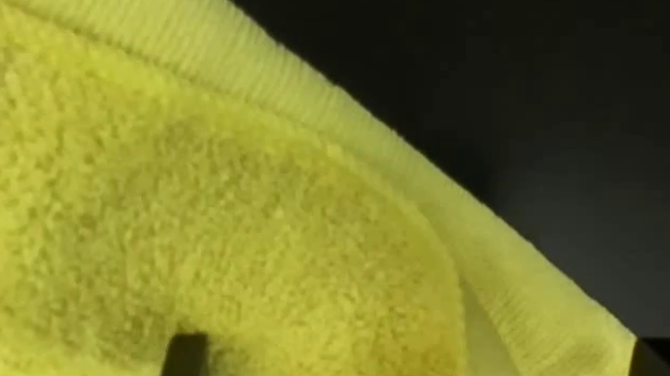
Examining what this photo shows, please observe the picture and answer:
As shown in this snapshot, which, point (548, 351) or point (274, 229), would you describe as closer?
point (274, 229)

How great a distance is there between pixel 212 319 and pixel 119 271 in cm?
2.1

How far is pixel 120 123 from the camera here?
0.451 ft

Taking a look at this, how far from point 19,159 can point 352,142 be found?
2.38 inches

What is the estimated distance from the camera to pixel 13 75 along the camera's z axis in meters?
0.13

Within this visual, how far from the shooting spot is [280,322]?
0.15 m

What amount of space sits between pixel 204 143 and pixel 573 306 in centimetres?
8.7

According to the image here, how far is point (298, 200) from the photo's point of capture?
14.8cm

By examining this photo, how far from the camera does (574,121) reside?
17.5 cm

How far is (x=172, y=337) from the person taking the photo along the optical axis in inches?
5.81

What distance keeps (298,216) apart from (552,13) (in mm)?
69

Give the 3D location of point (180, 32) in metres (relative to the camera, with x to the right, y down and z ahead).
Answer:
(-0.028, -0.027, 0.140)

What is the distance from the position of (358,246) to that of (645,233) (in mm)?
74

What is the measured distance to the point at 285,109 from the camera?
146 mm

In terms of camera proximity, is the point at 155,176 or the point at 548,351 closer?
the point at 155,176

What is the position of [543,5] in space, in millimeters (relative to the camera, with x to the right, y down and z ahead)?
(42, -37, 168)

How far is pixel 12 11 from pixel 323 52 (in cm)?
5.8

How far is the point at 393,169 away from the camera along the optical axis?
0.506 feet

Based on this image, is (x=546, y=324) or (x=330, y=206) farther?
(x=546, y=324)

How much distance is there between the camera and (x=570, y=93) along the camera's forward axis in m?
0.17

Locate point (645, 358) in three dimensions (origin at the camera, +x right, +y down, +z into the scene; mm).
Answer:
(60, 33, 155)
